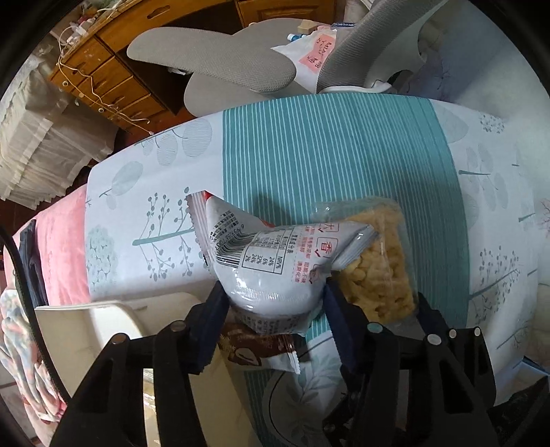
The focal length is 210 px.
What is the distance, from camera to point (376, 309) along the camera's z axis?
0.132 m

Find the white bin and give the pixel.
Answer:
[86,319]

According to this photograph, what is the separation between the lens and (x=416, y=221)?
159 millimetres

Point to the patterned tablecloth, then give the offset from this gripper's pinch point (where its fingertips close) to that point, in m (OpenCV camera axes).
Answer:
(326, 154), offset (0.046, -0.103, 0.041)

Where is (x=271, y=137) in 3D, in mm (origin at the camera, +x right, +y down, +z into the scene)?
(-2, -87, 178)

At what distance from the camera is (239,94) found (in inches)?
15.65

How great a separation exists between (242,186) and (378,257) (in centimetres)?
12.3

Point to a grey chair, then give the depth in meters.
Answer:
(213, 59), 0.155 meters

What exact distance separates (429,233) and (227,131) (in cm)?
21.4

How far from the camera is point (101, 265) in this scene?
0.195 m

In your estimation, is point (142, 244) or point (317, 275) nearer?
point (317, 275)

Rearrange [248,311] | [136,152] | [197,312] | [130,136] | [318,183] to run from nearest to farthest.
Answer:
[197,312] → [248,311] → [318,183] → [136,152] → [130,136]

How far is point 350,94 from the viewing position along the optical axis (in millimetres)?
172

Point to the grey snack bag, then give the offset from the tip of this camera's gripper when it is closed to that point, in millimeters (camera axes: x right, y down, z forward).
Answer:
(275,260), offset (1, -21, -22)

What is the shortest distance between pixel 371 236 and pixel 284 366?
0.402ft

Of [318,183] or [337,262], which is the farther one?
[318,183]

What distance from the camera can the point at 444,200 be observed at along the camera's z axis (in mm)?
156

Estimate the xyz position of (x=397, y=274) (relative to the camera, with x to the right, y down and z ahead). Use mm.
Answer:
(89, 30, 132)

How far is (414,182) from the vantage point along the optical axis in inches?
6.33

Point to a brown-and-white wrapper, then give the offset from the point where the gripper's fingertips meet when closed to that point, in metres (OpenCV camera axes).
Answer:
(257,346), offset (-0.013, 0.057, 0.023)

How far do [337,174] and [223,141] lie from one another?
10.9cm

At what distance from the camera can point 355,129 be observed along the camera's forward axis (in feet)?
0.557
